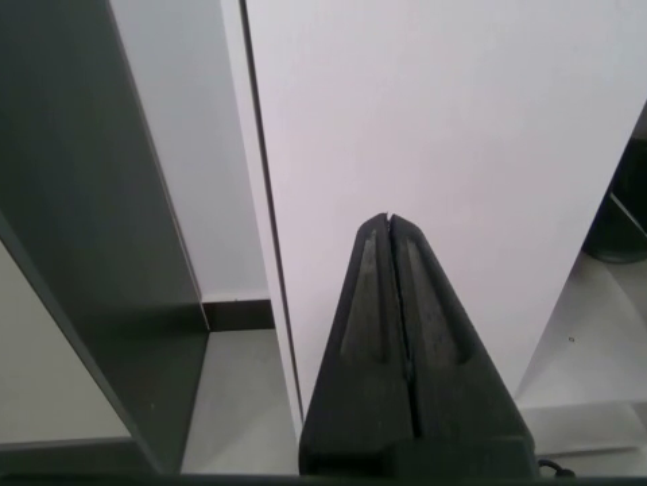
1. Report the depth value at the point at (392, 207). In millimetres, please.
279 millimetres
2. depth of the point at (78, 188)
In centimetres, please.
36.7 centimetres
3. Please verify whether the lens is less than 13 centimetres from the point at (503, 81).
nope
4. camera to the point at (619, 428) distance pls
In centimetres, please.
52.7 centimetres
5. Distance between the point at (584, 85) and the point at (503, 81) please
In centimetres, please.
4.8 centimetres
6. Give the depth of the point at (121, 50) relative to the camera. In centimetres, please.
45.2 centimetres
